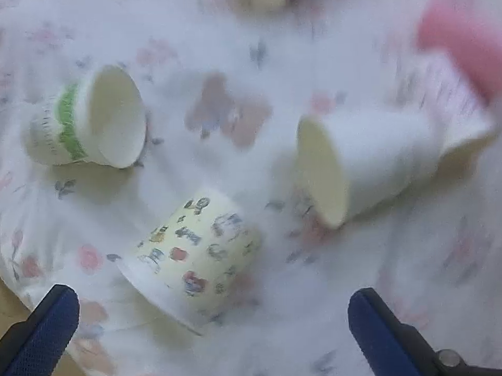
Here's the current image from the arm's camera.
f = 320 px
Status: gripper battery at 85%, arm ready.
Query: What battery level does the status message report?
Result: The gripper battery is at 85%.
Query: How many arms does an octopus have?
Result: An octopus has eight arms.
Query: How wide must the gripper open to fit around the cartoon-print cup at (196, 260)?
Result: 2.5 in
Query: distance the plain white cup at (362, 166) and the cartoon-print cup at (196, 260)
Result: 3.4 in
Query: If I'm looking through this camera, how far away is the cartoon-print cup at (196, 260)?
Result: 5.9 in
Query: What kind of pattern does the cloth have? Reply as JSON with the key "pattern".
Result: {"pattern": "floral"}
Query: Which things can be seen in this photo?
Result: Paper cups, a patterned cloth, a blurry pink object, gripper fingers
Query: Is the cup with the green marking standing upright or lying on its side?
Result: Lying on its side
